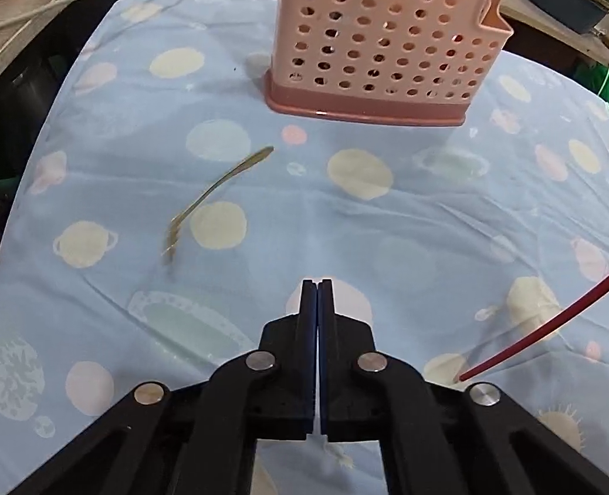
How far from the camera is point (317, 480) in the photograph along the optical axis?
15.7 cm

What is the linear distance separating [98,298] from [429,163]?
250mm

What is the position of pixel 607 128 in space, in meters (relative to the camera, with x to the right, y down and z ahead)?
(0.448, -0.155, 0.370)

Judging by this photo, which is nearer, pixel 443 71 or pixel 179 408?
pixel 179 408

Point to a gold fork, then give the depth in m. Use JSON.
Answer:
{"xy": [249, 161], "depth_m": 0.242}

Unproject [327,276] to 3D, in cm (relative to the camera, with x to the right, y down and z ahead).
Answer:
(1.3, 1.7, 21.1)

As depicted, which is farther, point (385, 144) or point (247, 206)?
point (385, 144)

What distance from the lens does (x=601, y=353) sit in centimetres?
20.6

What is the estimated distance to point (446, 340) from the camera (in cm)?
20.2

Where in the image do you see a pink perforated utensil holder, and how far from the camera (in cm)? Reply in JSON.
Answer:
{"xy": [382, 32], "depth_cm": 20.7}

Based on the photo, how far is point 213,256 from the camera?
0.206 meters

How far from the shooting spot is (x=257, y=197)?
0.752 ft

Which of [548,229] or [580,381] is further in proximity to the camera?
[548,229]

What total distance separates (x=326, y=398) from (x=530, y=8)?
0.806m

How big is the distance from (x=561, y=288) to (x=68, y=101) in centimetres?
44.0

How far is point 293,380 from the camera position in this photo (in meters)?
0.076

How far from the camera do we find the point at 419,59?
0.748ft

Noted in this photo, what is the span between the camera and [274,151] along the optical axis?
249 millimetres

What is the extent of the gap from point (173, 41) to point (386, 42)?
0.213 metres
